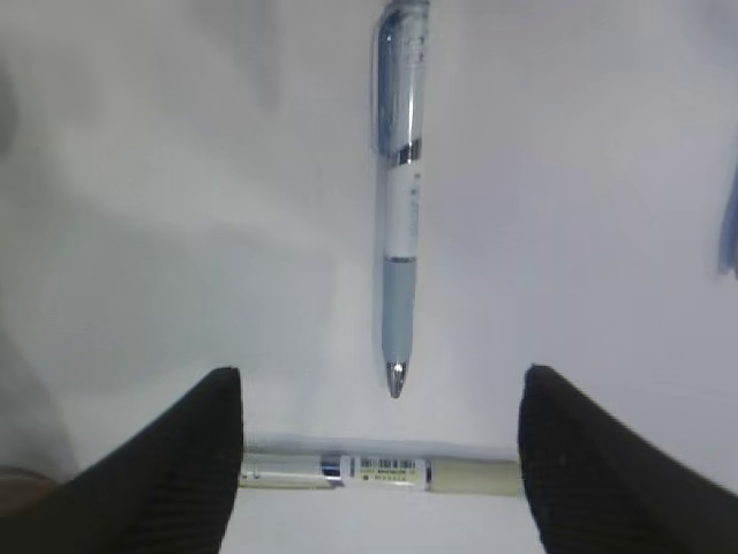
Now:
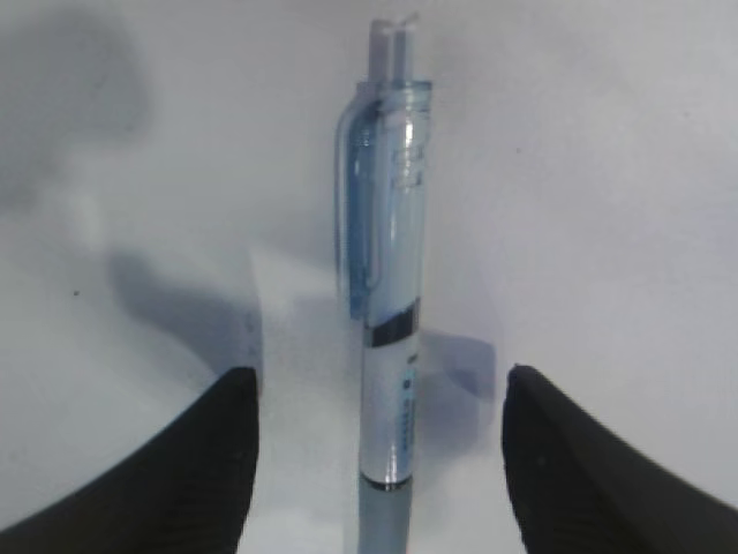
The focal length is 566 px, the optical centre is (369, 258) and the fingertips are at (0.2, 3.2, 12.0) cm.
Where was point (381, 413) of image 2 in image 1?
[397, 209]
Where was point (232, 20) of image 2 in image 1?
out of view
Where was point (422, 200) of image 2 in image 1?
[424, 72]
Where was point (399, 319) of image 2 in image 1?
[408, 149]
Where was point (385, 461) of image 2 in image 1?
[399, 241]
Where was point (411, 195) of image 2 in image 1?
[416, 68]
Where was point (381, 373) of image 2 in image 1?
[396, 184]
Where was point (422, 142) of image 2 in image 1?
[423, 35]
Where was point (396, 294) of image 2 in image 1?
[406, 134]
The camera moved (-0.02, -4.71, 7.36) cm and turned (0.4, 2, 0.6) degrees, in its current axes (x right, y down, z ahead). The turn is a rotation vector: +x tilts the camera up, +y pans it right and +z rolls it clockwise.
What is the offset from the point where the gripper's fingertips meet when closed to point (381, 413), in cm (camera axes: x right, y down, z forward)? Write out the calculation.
Match in image 1: (397, 209)
Lens distortion: small
With the camera's turn undone = (397, 209) rotated by (-0.4, -2, -0.6) degrees = (377, 213)
Disparity in y = 213 − 413 = -200 px
Pixels from centre = 213 − 258 = -45 px
Depth = (focal length × move down − pixels from centre × move ahead) / disparity = (566 × (-4.71) − (-45) × 7.36) / (-200) = (-2665.86 − (-331.2)) / (-200) = -2334.66 / (-200) = 11.7 cm
Right of the camera = (x − centre x) × depth / focal length = (381 − 369) × 11.7 / 566 = 0.2 cm
Down from the camera = (y − centre y) × depth / focal length = (413 − 258) × 11.7 / 566 = 3.2 cm
Offset = (right, down, depth) − fingertips = (0.2, 3.2, 11.7) − (0.2, 3.2, 12.0) = (0.0, 0.0, -0.3) cm
Would closing now pinch that exact spot? yes
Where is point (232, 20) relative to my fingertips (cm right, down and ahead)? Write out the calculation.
Match in image 1: out of view, so can't triangulate
Depth ≈ 10.7 cm
Right of the camera = (x − centre x) × depth / focal length = (232 − 369) × 10.7 / 566 = -2.6 cm
Down from the camera = (y − centre y) × depth / focal length = (20 − 258) × 10.7 / 566 = -4.5 cm
Offset = (right, down, depth) − fingertips = (-2.6, -4.5, 10.7) − (0.2, 3.2, 12.0) = (-2.8, -7.7, -1.3) cm
Would closing now pinch that exact spot? no
